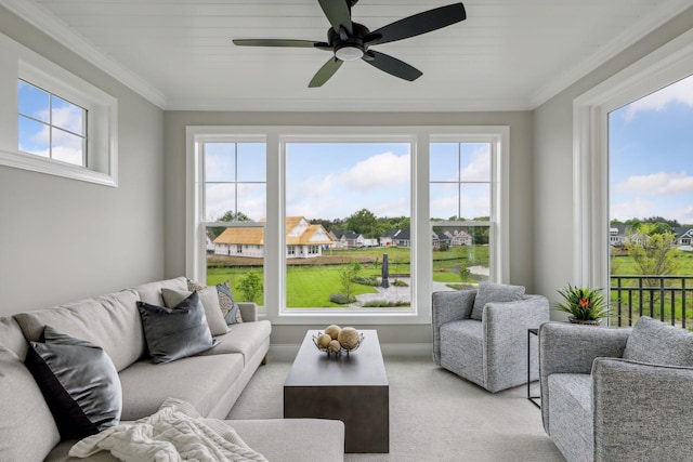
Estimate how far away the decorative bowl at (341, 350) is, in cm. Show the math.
Edge pixels: (311, 340), (364, 339)
Actual span: about 36.9 cm
Span in pixels = sqrt((364 - 311)^2 + (340 - 339)^2) = 53 px
Focal length: about 390 px
Distance = focal length * actual span / span in pixels = 390 * 36.9 / 53 = 271.5 cm
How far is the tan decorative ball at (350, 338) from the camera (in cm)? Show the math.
Edge pixels: (336, 338), (361, 338)
Actual span: about 16.9 cm
Span in pixels = 361 - 336 = 25 px
Distance = focal length * actual span / span in pixels = 390 * 16.9 / 25 = 263.6 cm
